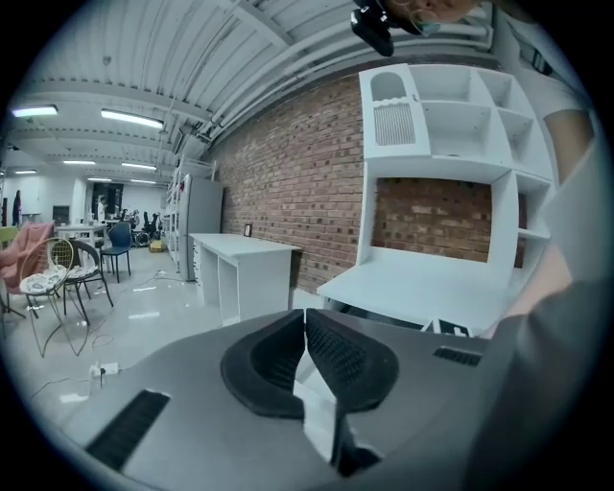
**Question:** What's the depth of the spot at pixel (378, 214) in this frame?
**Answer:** 0.890 m

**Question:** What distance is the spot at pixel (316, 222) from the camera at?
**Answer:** 1.175 m

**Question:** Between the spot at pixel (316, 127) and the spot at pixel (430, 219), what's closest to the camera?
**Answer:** the spot at pixel (430, 219)

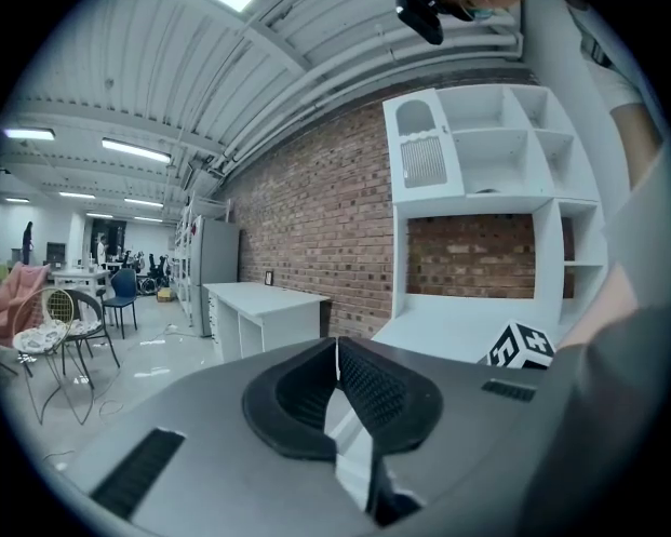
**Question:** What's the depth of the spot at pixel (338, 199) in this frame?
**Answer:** 1.238 m

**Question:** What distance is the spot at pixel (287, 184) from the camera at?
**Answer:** 1.602 m

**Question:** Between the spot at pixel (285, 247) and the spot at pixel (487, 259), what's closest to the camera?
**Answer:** the spot at pixel (487, 259)

